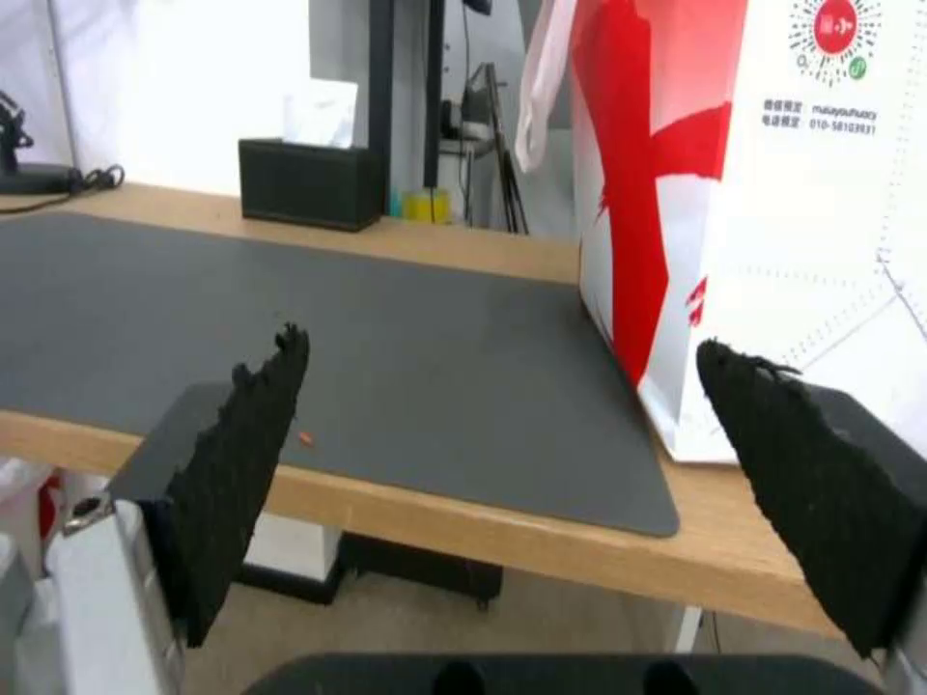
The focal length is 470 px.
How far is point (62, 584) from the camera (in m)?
0.06
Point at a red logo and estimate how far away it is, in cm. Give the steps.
Position in the image: (831, 32)
Edges: (814, 27), (856, 27)
Size in pixels = 856 - 814 = 42 px
Real size ≈ 2.1 cm
Distance from the camera = focal length · real size / size in pixels = 470 · 2.1 / 42 = 23.5 cm
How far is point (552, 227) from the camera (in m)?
3.04
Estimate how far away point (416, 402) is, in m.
0.35
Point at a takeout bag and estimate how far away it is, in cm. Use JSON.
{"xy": [751, 141], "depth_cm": 25.2}
